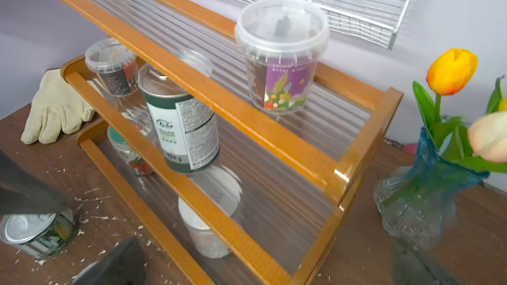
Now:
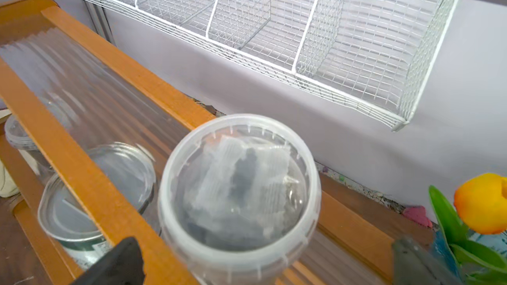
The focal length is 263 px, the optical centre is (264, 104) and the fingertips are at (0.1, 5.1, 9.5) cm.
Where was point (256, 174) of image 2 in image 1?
[290, 27]
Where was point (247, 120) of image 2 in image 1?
[282, 1]
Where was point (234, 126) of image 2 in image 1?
[274, 5]
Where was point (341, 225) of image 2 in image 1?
[344, 82]
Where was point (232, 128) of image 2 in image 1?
[273, 7]
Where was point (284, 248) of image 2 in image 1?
[310, 44]
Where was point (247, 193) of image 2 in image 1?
[285, 34]
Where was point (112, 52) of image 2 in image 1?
out of view
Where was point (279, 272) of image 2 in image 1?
[306, 68]
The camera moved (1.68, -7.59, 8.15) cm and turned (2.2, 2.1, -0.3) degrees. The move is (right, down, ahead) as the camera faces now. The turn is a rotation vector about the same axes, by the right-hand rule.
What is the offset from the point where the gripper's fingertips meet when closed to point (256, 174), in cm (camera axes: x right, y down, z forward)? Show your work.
Same point in image 1: (290, 27)
Lens distortion: small, but non-square pixels can throw off triangulation
Depth by eye ≈ 11.3 cm
Right of the camera ≈ -0.3 cm
Down from the camera ≈ 2.8 cm
From the fingertips = (right, down, depth) − fingertips = (-0.3, 2.8, 11.3) − (0.1, 5.1, 9.5) = (-0.4, -2.3, 1.8) cm
Between the fingers? no
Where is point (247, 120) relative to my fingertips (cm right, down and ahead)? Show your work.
Same point in image 1: (282, 1)
Lens distortion: small, but non-square pixels can throw off triangulation
Depth by eye ≈ 13.3 cm
Right of the camera = (x − centre x) × depth / focal length = (247 − 264) × 13.3 / 263 = -0.9 cm
Down from the camera = (y − centre y) × depth / focal length = (120 − 104) × 13.3 / 263 = 0.8 cm
From the fingertips = (right, down, depth) − fingertips = (-0.9, 0.8, 13.3) − (0.1, 5.1, 9.5) = (-1.0, -4.3, 3.8) cm
Between the fingers? no
